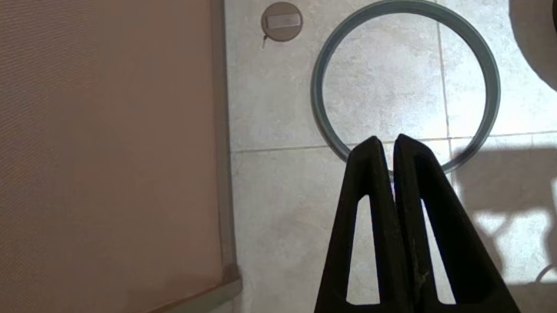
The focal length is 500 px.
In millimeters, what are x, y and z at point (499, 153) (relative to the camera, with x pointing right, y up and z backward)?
(302, 5, -658)

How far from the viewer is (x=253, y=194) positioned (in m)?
0.686

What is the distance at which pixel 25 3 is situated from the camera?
318 mm

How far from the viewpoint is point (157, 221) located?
44.7cm

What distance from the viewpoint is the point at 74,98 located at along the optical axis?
1.149 feet

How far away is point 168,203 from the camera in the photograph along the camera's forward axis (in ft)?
1.550

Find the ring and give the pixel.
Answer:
(489, 84)

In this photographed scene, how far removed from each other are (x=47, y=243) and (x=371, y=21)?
0.543 meters

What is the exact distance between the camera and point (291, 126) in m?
0.696

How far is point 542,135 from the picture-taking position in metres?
0.655

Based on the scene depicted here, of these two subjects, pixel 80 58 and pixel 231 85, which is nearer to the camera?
pixel 80 58

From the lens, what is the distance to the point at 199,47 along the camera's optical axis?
0.599 meters

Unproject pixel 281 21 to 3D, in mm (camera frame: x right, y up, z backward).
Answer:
(6, 191, -727)

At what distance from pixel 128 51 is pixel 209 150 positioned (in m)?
0.202

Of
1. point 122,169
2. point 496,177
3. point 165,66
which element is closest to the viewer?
point 122,169

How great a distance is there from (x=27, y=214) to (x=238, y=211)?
1.327 ft

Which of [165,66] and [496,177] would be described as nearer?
[165,66]

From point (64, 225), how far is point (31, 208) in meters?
0.028
